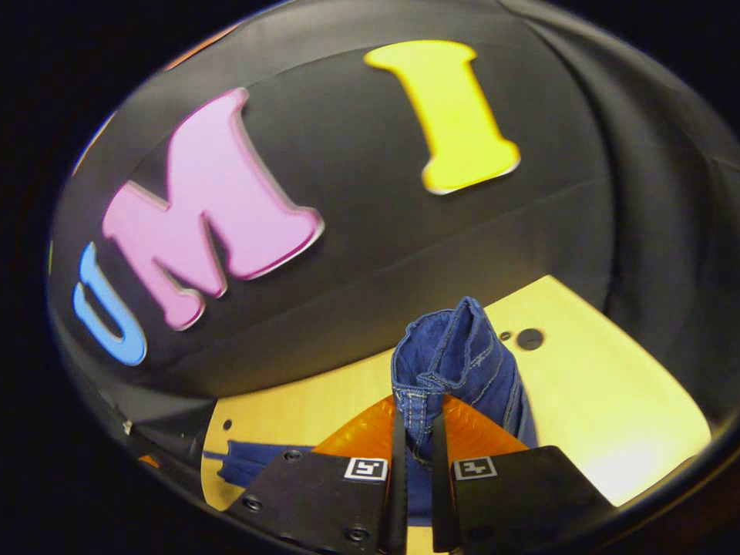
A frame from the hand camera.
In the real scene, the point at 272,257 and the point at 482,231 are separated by 0.319 m, point to point.
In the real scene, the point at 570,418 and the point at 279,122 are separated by 0.530 m, point to point.
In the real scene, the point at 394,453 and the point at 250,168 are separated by 0.340 m, point to point.
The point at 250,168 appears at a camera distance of 0.259 m.
